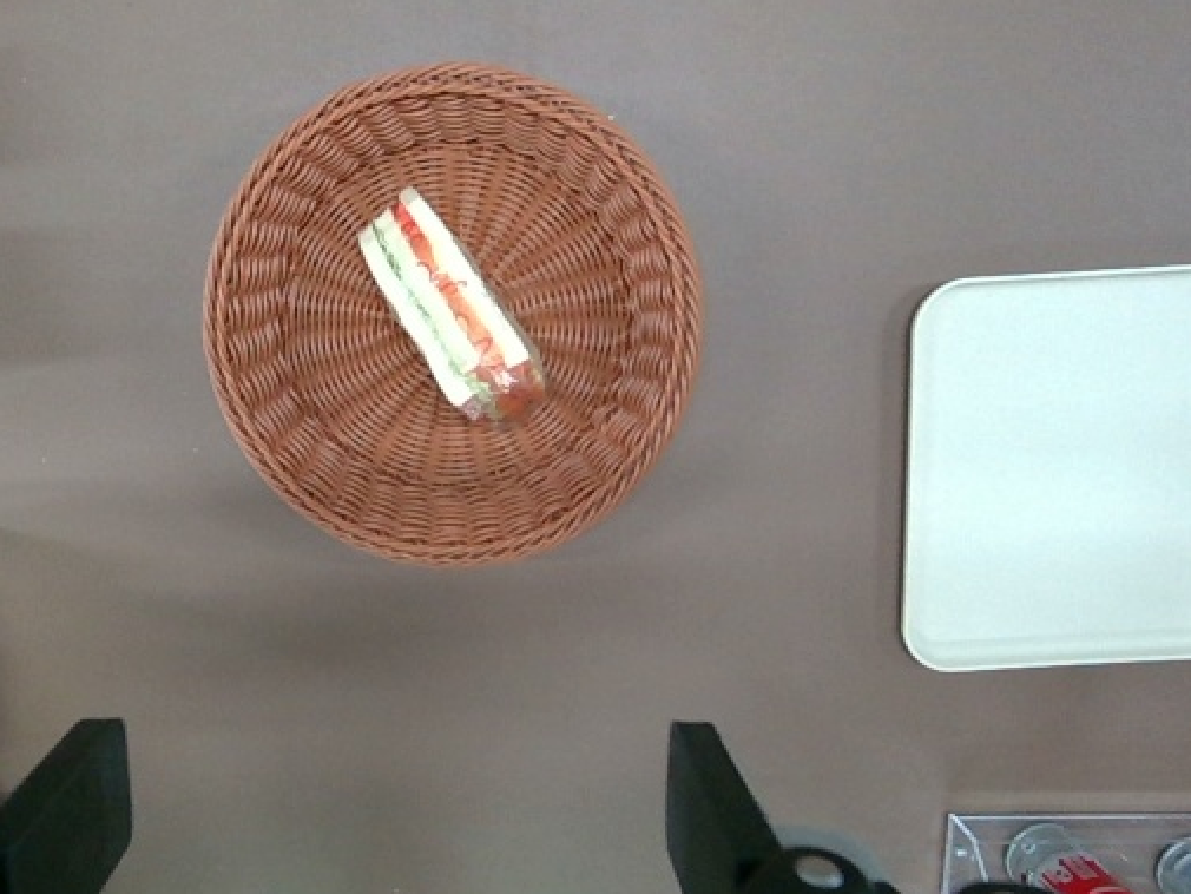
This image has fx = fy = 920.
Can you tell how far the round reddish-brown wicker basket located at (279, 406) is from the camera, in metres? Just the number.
0.577

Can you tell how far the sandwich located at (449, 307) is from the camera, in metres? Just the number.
0.488

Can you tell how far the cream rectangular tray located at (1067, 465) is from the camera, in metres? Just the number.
0.598

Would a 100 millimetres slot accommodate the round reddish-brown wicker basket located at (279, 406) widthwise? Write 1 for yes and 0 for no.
0

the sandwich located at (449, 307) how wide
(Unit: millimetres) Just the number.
48

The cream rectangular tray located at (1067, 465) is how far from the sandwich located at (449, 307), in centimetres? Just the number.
42.7

